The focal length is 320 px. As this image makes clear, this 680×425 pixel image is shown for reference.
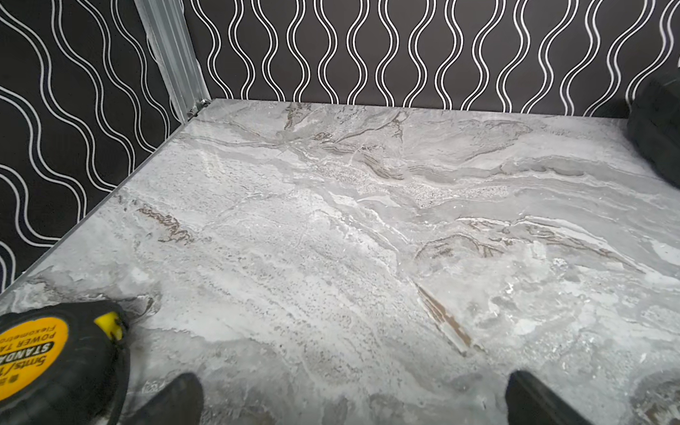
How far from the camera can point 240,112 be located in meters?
0.415

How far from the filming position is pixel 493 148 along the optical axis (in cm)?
33.8

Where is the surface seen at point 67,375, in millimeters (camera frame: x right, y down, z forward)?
(-120, 67, 150)

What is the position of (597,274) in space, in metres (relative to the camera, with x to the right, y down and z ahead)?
(0.180, 0.040, 0.215)

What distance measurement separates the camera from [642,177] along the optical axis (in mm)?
291

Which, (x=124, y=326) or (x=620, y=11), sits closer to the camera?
(x=124, y=326)

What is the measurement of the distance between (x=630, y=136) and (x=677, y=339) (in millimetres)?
250

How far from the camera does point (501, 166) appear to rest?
1.030 feet

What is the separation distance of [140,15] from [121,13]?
0.030m

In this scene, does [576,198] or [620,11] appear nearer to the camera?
[576,198]

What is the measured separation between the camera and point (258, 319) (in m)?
0.203

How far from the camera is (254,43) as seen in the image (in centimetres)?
44.7

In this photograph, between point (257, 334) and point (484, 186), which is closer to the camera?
point (257, 334)

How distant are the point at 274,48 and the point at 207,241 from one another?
0.989 ft

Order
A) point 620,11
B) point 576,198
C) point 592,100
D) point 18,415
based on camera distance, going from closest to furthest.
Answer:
1. point 18,415
2. point 576,198
3. point 620,11
4. point 592,100

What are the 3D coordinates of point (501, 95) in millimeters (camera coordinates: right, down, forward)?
(222, -151, 428)

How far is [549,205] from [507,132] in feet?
0.410

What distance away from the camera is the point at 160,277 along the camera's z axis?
0.754 feet

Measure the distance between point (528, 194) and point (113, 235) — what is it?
34.7 centimetres

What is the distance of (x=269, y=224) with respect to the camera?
0.264 m

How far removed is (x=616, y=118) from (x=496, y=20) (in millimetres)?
213

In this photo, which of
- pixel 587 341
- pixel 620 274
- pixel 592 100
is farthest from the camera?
pixel 592 100

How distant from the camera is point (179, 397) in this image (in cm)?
8.9
